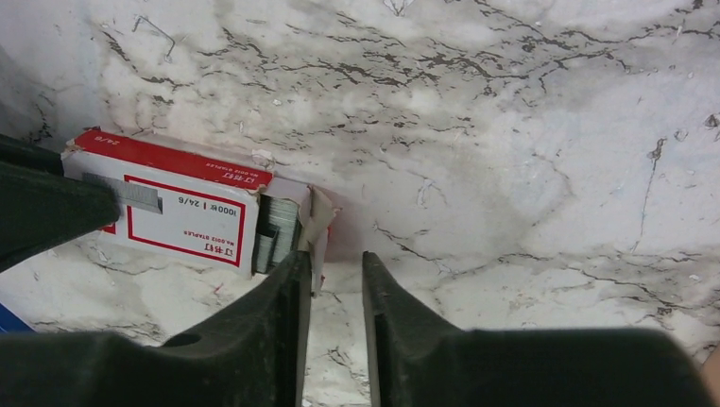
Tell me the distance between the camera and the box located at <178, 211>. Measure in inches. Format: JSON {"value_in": 5.5}
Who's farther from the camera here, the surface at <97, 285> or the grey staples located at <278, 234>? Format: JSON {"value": "surface at <97, 285>"}
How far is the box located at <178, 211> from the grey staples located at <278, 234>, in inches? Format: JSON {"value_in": 1.4}
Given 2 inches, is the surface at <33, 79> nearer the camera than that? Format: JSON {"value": false}
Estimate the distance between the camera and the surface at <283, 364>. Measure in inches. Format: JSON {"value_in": 3.7}
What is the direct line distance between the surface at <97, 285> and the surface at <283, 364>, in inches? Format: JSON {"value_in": 5.2}
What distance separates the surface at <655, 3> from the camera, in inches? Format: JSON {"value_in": 4.6}
